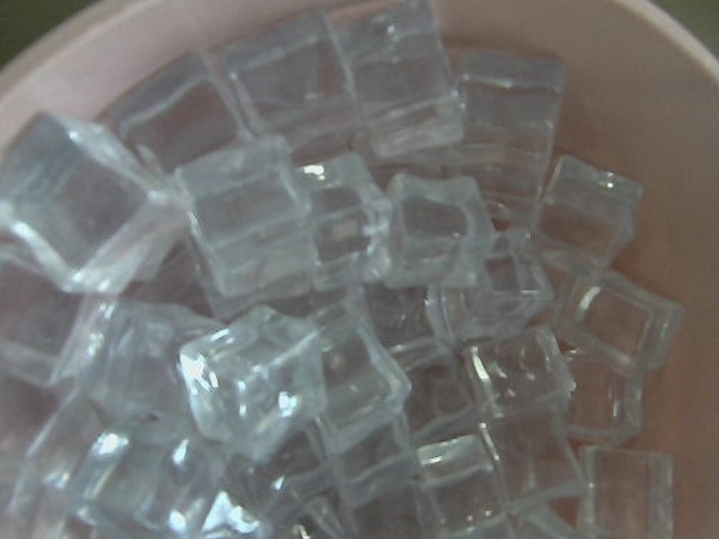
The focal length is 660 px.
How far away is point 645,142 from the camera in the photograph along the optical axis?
153 millimetres

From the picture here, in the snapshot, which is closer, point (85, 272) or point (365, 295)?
point (85, 272)

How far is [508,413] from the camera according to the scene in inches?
7.05

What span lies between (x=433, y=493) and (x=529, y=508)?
2.8 centimetres

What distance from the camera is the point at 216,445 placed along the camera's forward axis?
153 millimetres

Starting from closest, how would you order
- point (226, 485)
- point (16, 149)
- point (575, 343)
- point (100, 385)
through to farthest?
point (16, 149) → point (100, 385) → point (226, 485) → point (575, 343)

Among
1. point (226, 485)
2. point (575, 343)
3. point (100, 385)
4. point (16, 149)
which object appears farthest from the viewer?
point (575, 343)

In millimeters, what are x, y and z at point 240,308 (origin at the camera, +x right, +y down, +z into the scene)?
(-28, 9, 155)

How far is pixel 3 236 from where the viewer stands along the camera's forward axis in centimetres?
11.9

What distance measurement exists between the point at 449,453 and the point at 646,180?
0.086 meters

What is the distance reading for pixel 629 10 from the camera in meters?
0.128

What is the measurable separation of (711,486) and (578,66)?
0.112 m

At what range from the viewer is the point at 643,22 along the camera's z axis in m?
0.128

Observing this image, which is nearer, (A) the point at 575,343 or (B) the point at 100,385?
(B) the point at 100,385

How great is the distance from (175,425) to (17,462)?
0.031m

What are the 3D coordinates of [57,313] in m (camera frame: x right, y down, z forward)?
(-0.056, 0.008, 0.125)

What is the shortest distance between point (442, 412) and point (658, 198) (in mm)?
77

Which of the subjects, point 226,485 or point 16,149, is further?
point 226,485

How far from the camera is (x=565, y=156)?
169 millimetres

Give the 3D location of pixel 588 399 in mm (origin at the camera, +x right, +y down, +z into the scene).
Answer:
(63, 36, 183)

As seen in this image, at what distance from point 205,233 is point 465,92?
0.227 ft

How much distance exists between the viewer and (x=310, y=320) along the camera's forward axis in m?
0.161

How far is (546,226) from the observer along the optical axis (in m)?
0.173
